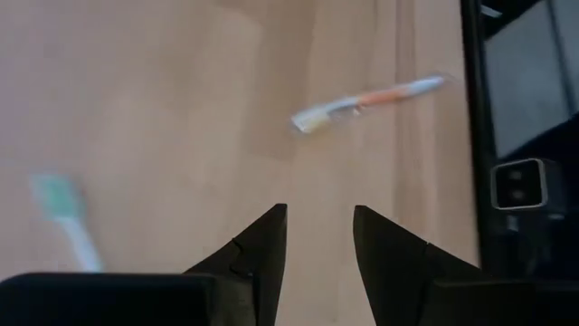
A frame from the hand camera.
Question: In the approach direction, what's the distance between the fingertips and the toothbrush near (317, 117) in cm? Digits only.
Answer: 15.4

